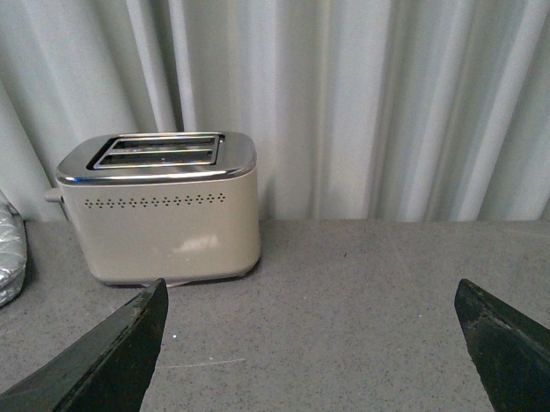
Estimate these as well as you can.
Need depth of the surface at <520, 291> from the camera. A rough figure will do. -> 0.49 m
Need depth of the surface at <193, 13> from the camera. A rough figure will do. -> 0.52 m
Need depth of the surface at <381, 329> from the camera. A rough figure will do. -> 0.43 m
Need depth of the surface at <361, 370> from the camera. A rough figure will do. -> 0.38 m
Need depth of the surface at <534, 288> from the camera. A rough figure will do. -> 0.49 m
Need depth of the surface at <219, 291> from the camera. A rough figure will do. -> 0.49 m
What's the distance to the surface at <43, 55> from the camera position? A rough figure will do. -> 0.53 m
